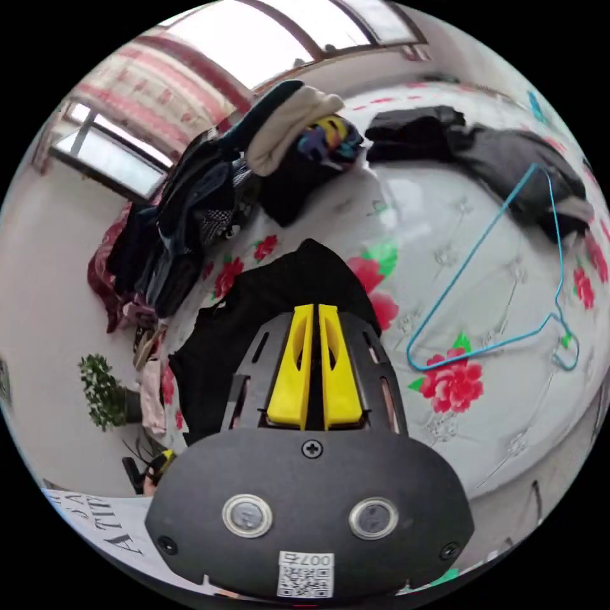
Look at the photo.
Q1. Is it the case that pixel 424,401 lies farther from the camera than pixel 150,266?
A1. nope

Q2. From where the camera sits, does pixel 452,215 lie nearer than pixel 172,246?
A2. yep

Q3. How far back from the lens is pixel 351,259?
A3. ~285 millimeters

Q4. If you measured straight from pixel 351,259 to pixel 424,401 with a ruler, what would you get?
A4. ~234 millimeters

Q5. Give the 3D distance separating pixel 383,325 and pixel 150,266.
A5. ~848 millimeters

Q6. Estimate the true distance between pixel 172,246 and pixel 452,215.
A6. ~695 millimeters

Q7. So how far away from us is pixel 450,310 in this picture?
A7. ~182 millimeters

